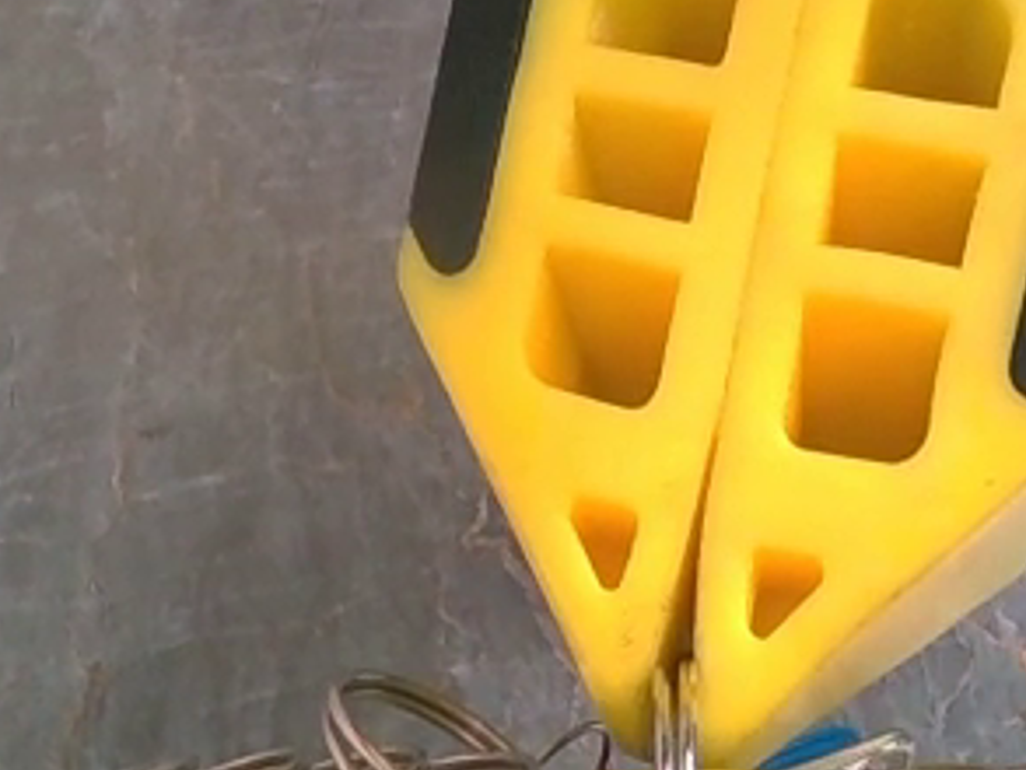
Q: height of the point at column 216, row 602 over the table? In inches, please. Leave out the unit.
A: 0.0
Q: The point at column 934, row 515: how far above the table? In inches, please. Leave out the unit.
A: 7.5
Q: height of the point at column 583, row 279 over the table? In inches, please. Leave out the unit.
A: 7.8
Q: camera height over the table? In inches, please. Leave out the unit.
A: 10.5
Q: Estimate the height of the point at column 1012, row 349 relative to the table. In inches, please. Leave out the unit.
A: 7.8
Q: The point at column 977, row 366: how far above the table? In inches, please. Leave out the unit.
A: 7.8
